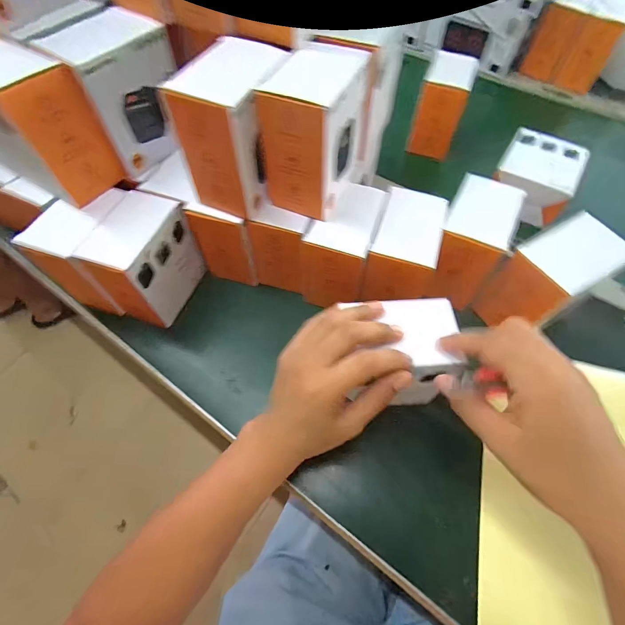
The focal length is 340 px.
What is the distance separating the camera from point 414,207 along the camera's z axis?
356 millimetres

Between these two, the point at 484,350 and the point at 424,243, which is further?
the point at 424,243

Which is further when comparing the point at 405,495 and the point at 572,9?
the point at 572,9

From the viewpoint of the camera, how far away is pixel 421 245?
0.33 meters

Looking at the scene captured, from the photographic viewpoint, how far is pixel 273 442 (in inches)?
10.62

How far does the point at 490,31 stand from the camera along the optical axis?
2.070 ft

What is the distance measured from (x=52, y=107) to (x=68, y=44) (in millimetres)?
64

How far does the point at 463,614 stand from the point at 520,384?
21.0 centimetres

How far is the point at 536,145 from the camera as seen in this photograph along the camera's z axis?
19.22 inches

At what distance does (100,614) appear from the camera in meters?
0.25

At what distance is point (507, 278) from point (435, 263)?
86mm

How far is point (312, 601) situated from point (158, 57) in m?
0.61

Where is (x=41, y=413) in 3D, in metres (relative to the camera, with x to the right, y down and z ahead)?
(-1.128, 0.421, 1.401)

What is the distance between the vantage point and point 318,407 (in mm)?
249

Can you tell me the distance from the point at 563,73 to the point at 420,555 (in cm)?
82.4

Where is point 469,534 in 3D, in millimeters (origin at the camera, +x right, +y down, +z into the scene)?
(140, 198, 301)

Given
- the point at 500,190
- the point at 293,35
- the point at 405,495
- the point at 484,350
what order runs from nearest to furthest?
the point at 484,350 < the point at 293,35 < the point at 405,495 < the point at 500,190

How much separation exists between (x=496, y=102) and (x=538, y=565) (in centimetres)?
76.1

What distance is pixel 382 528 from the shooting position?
1.060 feet

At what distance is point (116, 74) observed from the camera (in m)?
0.30

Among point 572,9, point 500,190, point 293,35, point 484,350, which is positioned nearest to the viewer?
point 484,350

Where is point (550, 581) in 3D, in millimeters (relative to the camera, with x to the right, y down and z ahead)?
(200, 226, 283)
